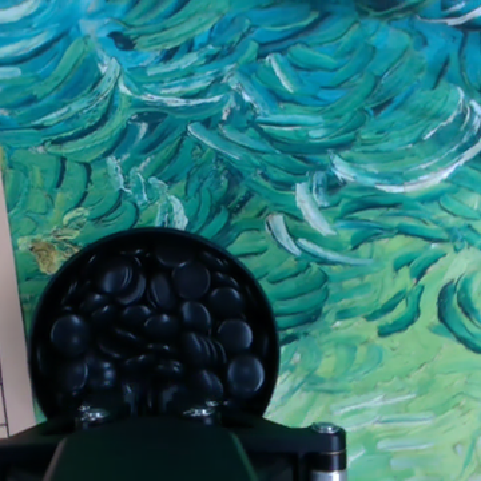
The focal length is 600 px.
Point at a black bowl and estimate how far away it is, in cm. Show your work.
Pixel: (127, 334)
Endpoints: (33, 324), (273, 321)
Apparent size = sqrt((273 - 33)^2 + (324 - 321)^2) = 240 px
True size ≈ 12.6 cm
Distance from the camera = focal length * true size / apparent size = 600 * 12.6 / 240 = 31.5 cm
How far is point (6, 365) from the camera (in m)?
0.358
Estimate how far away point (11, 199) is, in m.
0.355
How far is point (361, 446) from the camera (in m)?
0.358
